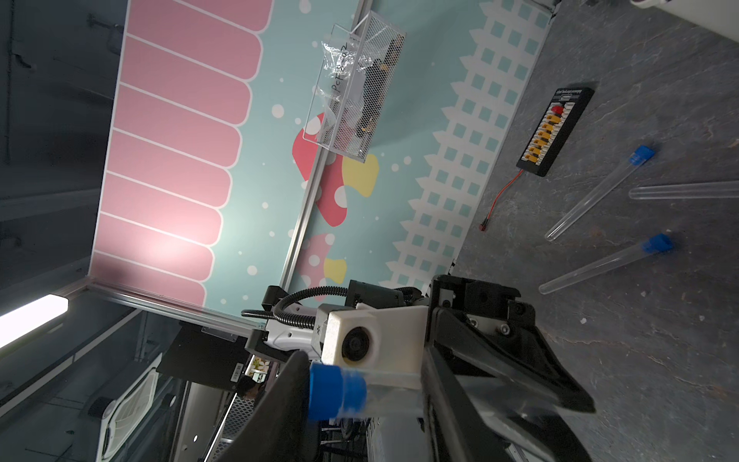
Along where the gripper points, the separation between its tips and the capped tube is 27.8 centimetres.
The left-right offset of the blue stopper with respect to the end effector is 1.0 centimetres left.
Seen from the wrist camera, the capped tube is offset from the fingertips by 31.7 centimetres right.
